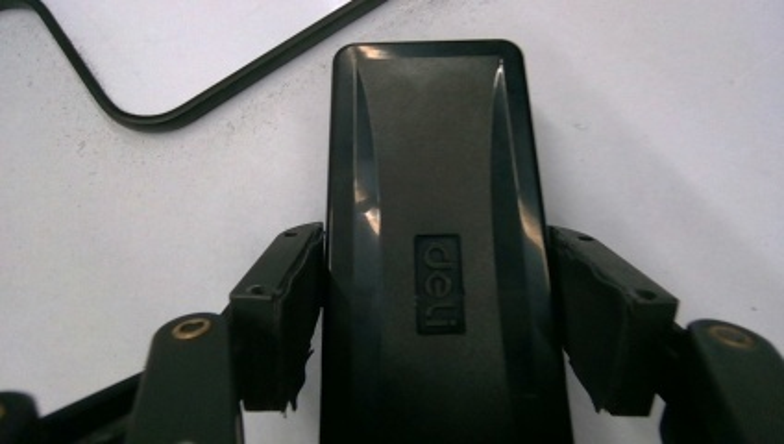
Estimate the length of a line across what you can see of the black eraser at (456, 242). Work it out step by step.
True size ≈ 4.3 cm
Edges: (328, 242), (542, 242)
Size in the image = 542 − 328 = 214 px
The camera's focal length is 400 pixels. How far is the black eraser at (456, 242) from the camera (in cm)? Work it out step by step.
Depth = focal length × true size ÷ size in the image = 400 × 4.3 ÷ 214 = 8.0 cm
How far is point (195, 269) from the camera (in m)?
0.115
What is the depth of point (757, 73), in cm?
13.3
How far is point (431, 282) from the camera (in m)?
0.078
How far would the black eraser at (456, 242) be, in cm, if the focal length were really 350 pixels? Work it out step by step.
Depth = focal length × true size ÷ size in the image = 350 × 4.3 ÷ 214 = 7.0 cm
